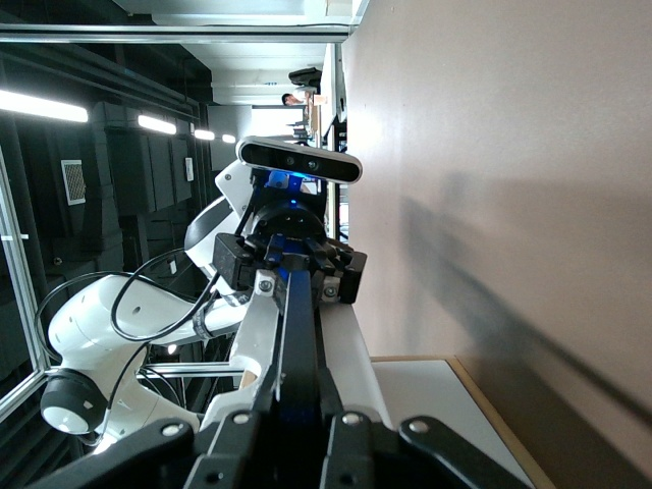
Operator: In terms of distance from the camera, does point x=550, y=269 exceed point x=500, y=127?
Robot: no
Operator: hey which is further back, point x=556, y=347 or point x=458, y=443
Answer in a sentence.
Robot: Between point x=556, y=347 and point x=458, y=443, the more distant from the lens is point x=556, y=347.
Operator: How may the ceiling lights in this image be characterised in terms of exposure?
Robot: Bright and overexposed
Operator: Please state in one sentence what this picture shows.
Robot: The picture shows a white robotic arm with a black gripper and a mounted camera, seen sideways beside a broad, plain surface in an indoor workspace.
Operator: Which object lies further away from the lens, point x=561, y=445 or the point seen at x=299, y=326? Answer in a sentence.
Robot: Comparing the point seen at x=299, y=326 and point x=561, y=445, the more distant object is point x=561, y=445.
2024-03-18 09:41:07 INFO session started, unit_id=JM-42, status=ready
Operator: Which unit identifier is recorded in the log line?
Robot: JM-42
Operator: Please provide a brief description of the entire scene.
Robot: A white robotic arm with black cables and a camera mounted near its end faces the viewpoint, while dark gripper parts occupy the foreground. A plain beige-brown surface bearing shadows fills the right side of the view. The background contains metal framing, a dark ceiling with bright lights, and a person in the distance.
